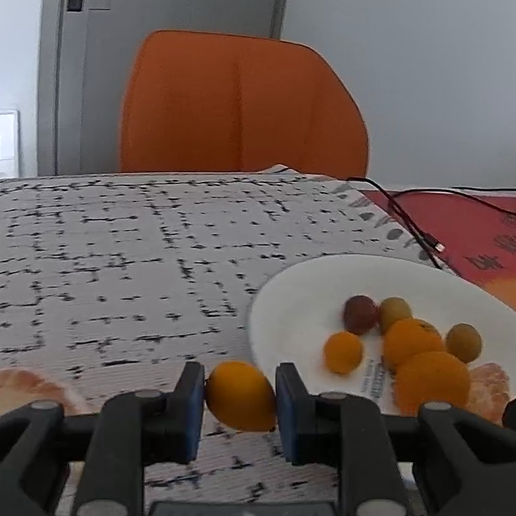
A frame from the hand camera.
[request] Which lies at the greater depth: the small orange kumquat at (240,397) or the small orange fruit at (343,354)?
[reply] small orange fruit
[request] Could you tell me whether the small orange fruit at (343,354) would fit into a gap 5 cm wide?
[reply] yes
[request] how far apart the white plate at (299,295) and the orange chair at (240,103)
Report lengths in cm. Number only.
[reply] 59.8
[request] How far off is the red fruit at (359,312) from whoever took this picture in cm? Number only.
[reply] 30.5
